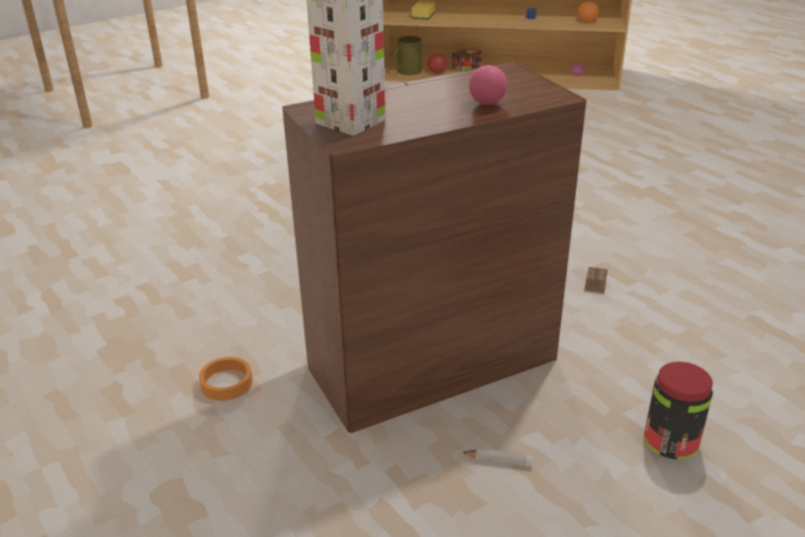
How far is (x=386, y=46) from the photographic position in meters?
2.831

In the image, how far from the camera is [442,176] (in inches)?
46.31

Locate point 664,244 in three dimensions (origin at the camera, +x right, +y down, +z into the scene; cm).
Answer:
(58.8, -5.4, 183.6)

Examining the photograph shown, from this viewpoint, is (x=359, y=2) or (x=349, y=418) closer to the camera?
(x=359, y=2)

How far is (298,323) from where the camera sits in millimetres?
1606

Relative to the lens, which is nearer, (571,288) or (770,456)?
(770,456)

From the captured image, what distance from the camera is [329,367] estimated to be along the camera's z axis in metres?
1.350

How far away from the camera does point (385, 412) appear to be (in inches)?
53.64

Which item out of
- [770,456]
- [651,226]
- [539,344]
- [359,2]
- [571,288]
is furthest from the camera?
[651,226]

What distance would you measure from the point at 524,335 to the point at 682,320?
377 millimetres

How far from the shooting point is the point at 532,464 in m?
1.273

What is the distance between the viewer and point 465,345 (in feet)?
4.500

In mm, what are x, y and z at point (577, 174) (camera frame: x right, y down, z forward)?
(277, -149, 1295)

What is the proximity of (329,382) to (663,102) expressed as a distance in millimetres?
1655

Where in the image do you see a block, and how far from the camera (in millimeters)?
[596, 279], 1667 millimeters

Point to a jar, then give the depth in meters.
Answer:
[678,409], 1.231 meters

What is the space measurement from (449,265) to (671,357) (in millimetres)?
513

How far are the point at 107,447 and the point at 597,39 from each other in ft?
7.001

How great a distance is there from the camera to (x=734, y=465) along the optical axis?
128.0 centimetres
